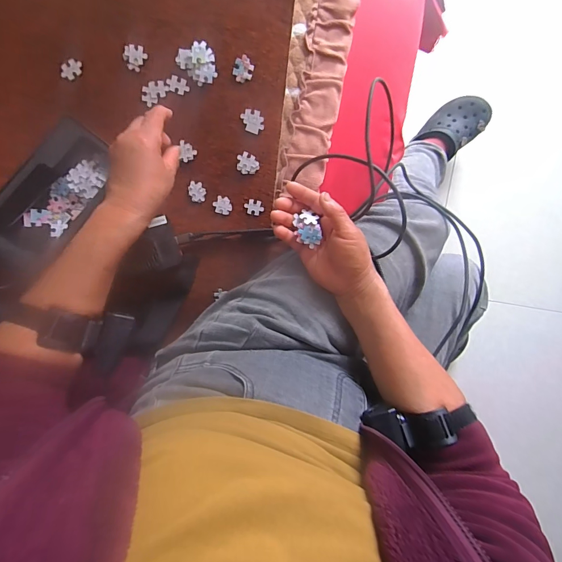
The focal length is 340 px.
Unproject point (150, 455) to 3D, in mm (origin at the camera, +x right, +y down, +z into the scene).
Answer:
(-90, 121, 238)

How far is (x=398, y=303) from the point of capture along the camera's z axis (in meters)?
0.475

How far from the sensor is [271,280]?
446mm

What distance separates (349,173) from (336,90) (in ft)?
0.361

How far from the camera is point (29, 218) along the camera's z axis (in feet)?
1.465

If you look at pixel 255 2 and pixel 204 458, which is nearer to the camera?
pixel 204 458

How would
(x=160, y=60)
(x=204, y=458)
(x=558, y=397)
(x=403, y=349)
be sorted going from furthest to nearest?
(x=558, y=397) → (x=160, y=60) → (x=403, y=349) → (x=204, y=458)

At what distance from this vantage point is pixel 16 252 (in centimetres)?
44.1

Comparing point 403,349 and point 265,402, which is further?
point 403,349

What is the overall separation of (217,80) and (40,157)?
0.239 metres

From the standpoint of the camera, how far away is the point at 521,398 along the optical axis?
0.963 m

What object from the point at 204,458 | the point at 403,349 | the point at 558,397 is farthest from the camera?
the point at 558,397

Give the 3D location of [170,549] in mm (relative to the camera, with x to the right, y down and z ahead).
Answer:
(-60, 146, 187)

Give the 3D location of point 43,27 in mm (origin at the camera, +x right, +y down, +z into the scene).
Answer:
(-297, -317, 429)

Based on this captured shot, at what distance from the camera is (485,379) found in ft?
3.227

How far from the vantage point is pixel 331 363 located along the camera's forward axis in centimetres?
42.9

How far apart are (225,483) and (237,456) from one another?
0.082 feet

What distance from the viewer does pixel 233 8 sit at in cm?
41.6

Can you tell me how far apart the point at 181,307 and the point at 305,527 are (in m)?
0.354

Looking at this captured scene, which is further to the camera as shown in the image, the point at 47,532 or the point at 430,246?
the point at 430,246

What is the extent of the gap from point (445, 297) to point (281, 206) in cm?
28.5

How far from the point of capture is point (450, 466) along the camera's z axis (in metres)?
0.330

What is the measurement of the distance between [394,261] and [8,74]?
55.5 centimetres
